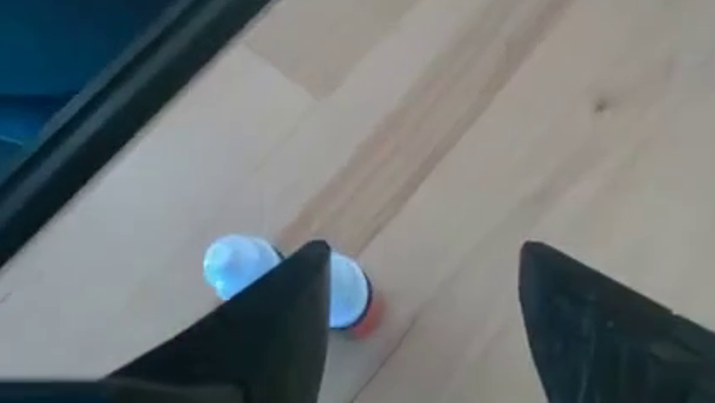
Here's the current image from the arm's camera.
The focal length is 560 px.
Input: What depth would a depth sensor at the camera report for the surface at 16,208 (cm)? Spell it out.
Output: nineteen centimetres
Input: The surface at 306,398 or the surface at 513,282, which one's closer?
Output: the surface at 306,398
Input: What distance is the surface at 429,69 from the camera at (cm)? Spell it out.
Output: nineteen centimetres
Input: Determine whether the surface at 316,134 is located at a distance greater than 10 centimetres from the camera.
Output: yes
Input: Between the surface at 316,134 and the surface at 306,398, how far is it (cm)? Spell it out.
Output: twelve centimetres
